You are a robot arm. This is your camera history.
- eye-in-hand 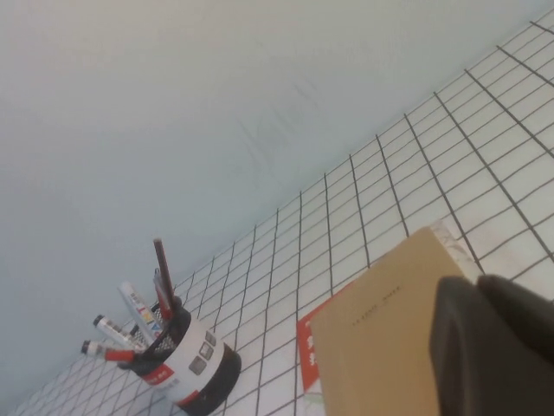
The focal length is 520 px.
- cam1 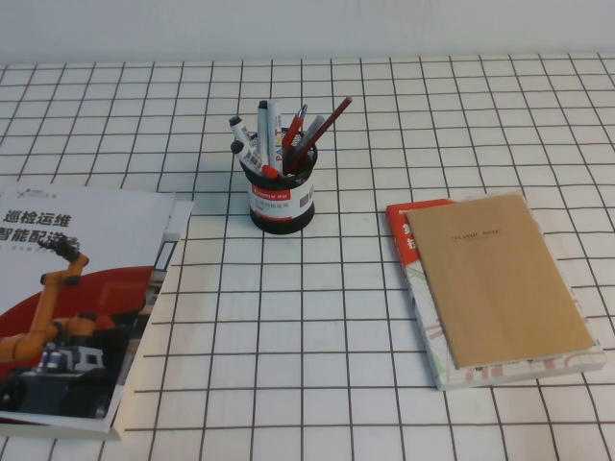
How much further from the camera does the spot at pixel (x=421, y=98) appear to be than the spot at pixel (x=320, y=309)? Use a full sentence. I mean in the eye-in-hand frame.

The difference in camera distance, the spot at pixel (x=421, y=98) minus the spot at pixel (x=320, y=309), is 25.8 cm.

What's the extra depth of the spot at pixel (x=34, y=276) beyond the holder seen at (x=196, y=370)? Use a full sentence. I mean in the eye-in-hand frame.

Along the viewing axis, the spot at pixel (x=34, y=276) lies beyond the holder seen at (x=196, y=370) by 40.3 cm.

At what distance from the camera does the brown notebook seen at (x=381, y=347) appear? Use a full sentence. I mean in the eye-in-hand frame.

The camera sees the brown notebook seen at (x=381, y=347) at a depth of 39.7 cm.

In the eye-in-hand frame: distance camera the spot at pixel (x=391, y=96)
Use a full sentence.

In camera coordinates, the spot at pixel (x=391, y=96) has a depth of 76.1 cm.

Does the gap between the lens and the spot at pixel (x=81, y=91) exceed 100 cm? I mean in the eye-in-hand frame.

Nope.

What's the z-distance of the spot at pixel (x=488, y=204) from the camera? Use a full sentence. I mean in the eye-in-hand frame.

The camera depth at the spot at pixel (x=488, y=204) is 47.5 cm.

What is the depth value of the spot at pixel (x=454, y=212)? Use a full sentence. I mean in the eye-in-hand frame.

The range from the camera to the spot at pixel (x=454, y=212) is 50.4 cm.

